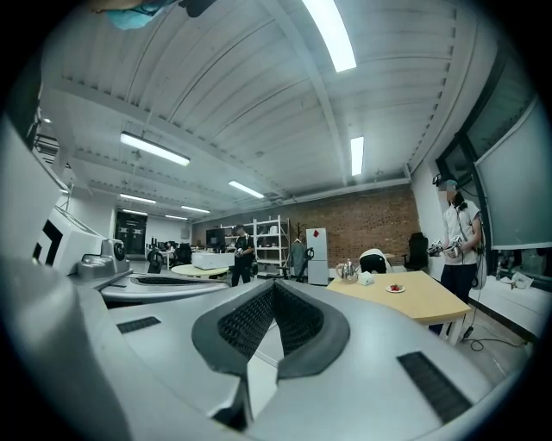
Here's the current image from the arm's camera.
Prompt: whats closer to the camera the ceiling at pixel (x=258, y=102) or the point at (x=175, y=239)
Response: ceiling at pixel (x=258, y=102)

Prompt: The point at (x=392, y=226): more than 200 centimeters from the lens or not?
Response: yep

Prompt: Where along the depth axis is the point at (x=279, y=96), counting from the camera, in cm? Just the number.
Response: 123.3

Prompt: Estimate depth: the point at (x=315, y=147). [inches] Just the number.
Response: 86.1

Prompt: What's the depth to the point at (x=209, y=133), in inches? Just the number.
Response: 67.6

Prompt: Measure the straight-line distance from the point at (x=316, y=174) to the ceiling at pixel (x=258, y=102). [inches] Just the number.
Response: 90.4

